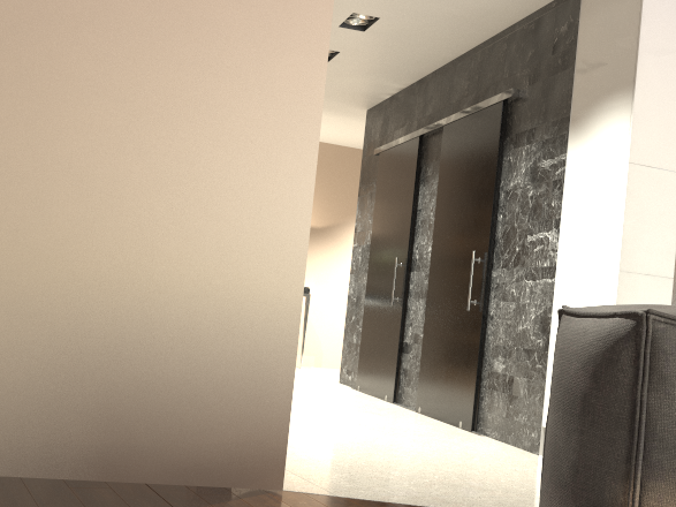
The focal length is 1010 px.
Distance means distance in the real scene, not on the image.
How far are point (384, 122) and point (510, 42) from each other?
2.59 m

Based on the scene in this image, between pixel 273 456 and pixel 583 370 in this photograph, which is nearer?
pixel 583 370

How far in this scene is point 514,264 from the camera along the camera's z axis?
5.77m

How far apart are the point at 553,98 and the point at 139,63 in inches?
110

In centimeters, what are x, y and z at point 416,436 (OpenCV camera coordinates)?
(43, 100, 555)

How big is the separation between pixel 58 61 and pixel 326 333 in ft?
26.6

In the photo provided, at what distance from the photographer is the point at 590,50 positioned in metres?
5.18

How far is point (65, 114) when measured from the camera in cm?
338

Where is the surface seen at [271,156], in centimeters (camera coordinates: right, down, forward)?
(-23, -34, 354)

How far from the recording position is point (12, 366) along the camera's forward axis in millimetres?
3314

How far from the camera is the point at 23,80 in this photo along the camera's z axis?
3352 mm

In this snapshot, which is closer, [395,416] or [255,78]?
[255,78]

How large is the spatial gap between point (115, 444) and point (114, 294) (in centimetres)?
50

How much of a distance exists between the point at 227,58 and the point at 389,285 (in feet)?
14.8

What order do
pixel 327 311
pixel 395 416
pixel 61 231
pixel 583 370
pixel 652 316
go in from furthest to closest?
pixel 327 311 > pixel 395 416 > pixel 61 231 > pixel 583 370 > pixel 652 316

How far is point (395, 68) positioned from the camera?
7.63 m

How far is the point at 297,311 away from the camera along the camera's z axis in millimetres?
3552

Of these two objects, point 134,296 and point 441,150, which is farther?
point 441,150

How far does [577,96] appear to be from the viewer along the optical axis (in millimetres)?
5259

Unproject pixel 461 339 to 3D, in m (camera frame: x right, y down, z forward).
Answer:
(0.77, 0.54, 6.32)

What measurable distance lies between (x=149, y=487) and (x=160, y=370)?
39cm

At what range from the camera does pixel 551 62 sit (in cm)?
561

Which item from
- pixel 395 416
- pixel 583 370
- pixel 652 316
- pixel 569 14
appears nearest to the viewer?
pixel 652 316
